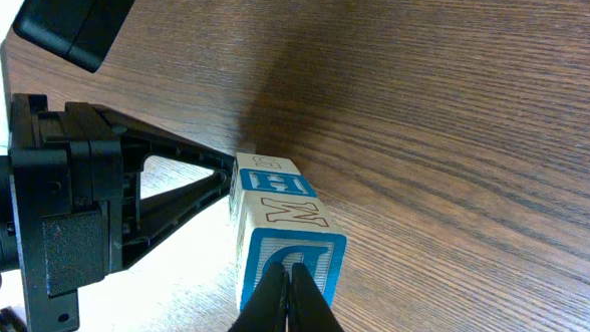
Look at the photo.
The distance from the blue-faced block near (290, 250) to pixel (331, 178) is 3 inches.
The estimated depth of the blue-faced block near (290, 250) from the camera is 4 inches.
The depth at pixel (27, 29) is 4 inches.
The vector from pixel (411, 83) to pixel (141, 286) has a length of 10 inches.
In the real scene, pixel (208, 161) and pixel (563, 282) are separated by 6 inches, point to point.
Judging by eye, pixel (411, 83) is 6 inches from the camera.
Taking depth into account, pixel (483, 248) and pixel (27, 29) are 7 inches apart.
When pixel (208, 161) and pixel (141, 286) are compared by camera distance, the farther is pixel (141, 286).
